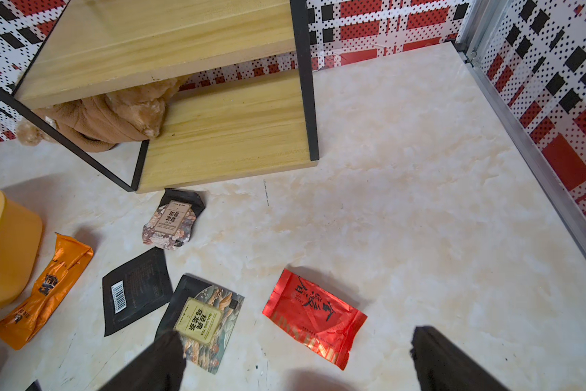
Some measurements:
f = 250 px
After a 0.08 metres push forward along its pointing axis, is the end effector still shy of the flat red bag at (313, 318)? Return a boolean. True
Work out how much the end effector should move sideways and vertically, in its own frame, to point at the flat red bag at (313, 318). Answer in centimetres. The gripper should go 1.8 centimetres right and 13.0 centimetres down.
